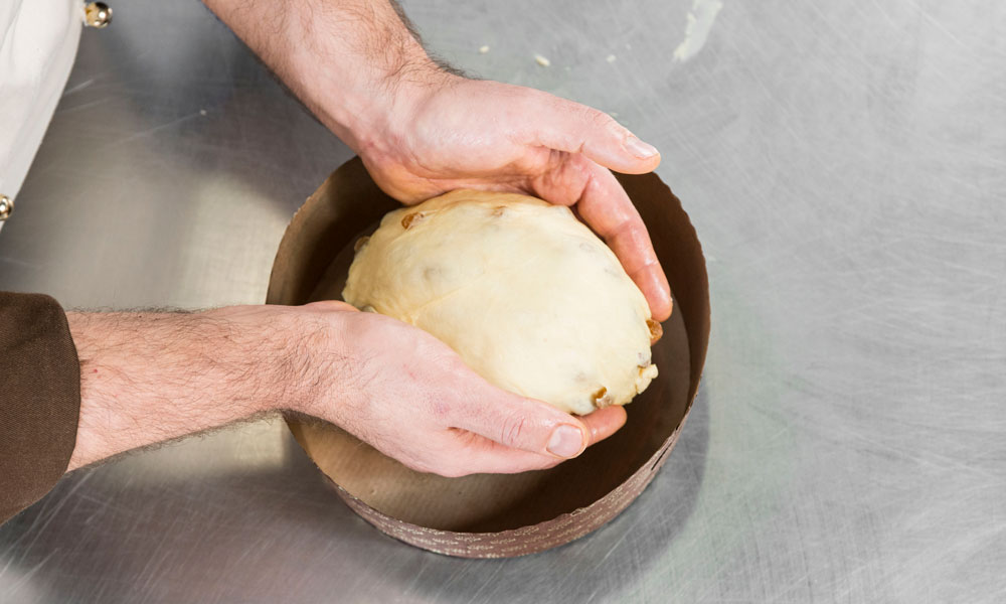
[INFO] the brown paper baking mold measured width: 0.214 meters
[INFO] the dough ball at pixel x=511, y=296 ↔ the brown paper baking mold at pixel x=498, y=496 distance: 0.106 meters
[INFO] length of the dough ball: 0.145 meters
